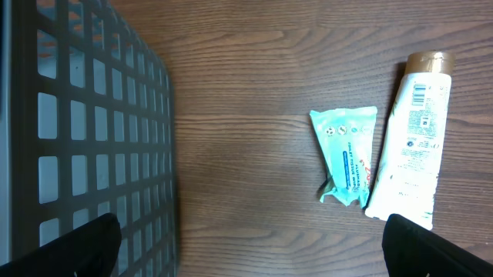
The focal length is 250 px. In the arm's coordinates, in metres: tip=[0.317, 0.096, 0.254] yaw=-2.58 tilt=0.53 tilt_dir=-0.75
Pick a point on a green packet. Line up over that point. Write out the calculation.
Green packet: at (343, 125)
Spot straight below the gripper: (274, 174)
Error right in the picture ≈ 0.088 m
Error up in the picture ≈ 0.065 m
Picture right, in the arm's axes = (cos(yaw), sin(yaw)) = (cos(-2.58), sin(-2.58)) = (-0.846, -0.533)
Picture up, in the arm's axes = (-sin(yaw), cos(yaw)) = (0.533, -0.846)
Move = error right × picture right + error up × picture up = 0.088 × (-0.846, -0.533) + 0.065 × (0.533, -0.846) = (-0.040, -0.102) m
Goal = tip + move = (0.317, 0.096) + (-0.040, -0.102) = (0.277, -0.006) m
Length of the move = √((-0.040)² + (-0.102)²) = 0.110 m
Lined up already (within 0.02 m)? 0.110 ≥ 0.02, so no
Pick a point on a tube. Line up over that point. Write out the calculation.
Tube: at (403, 195)
Spot straight below the gripper: (274, 174)
Error right in the picture ≈ 0.160 m
Error up in the picture ≈ -0.022 m
Picture right, in the arm's axes = (cos(yaw), sin(yaw)) = (cos(-2.58), sin(-2.58)) = (-0.846, -0.533)
Picture up, in the arm's axes = (-sin(yaw), cos(yaw)) = (0.533, -0.846)
Move = error right × picture right + error up × picture up = 0.160 × (-0.846, -0.533) + (-0.022) × (0.533, -0.846) = (-0.147, -0.067) m
Goal = tip + move = (0.317, 0.096) + (-0.147, -0.067) = (0.170, 0.029) m
Length of the move = √((-0.147)² + (-0.067)²) = 0.162 m
Lined up already (within 0.02 m)? 0.162 ≥ 0.02, so no
